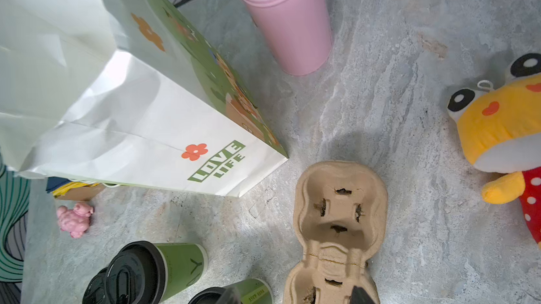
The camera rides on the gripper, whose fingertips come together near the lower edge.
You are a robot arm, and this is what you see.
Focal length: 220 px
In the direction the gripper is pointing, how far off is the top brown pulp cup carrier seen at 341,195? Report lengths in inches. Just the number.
7
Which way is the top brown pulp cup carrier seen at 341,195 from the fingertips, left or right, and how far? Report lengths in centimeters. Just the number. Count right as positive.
7
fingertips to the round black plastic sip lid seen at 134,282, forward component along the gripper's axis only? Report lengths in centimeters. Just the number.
13
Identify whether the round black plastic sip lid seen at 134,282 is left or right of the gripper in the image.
left
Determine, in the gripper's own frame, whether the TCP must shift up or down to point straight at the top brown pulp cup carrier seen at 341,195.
down
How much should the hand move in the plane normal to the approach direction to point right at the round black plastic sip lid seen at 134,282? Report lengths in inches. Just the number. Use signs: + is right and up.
(-8, -6)
